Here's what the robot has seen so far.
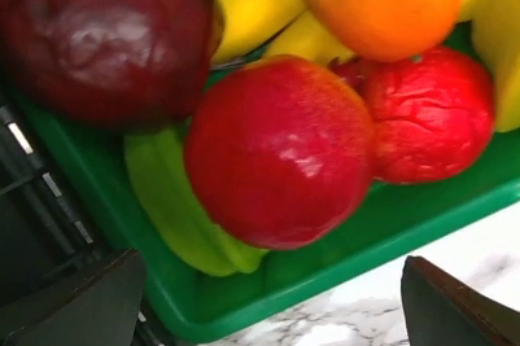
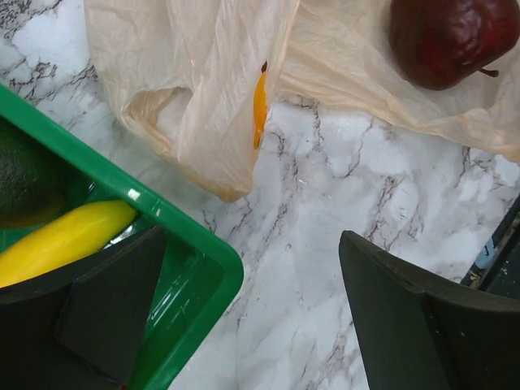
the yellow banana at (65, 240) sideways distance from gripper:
Left 10 centimetres.
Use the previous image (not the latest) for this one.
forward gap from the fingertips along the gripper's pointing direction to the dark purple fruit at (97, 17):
6 centimetres.
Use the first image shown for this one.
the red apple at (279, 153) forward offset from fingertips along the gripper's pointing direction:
4 centimetres.
